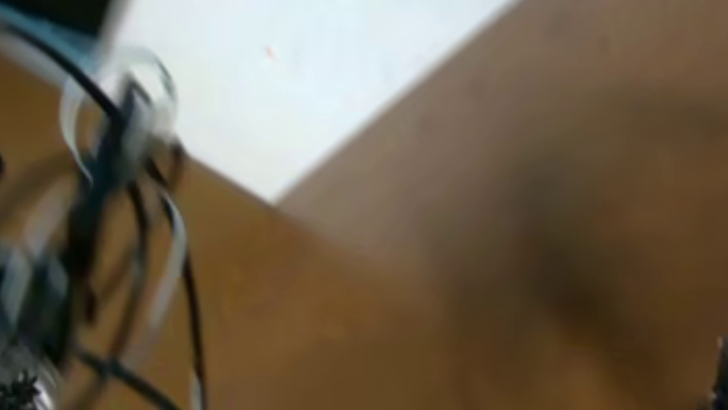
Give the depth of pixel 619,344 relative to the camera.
Approximately 12.4 in.
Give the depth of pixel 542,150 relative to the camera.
Approximately 18.3 in.
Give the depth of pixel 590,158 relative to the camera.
Approximately 16.2 in.
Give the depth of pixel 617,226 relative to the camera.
Approximately 14.1 in.
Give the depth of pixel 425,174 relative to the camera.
Approximately 24.7 in.
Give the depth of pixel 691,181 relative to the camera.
Approximately 12.9 in.
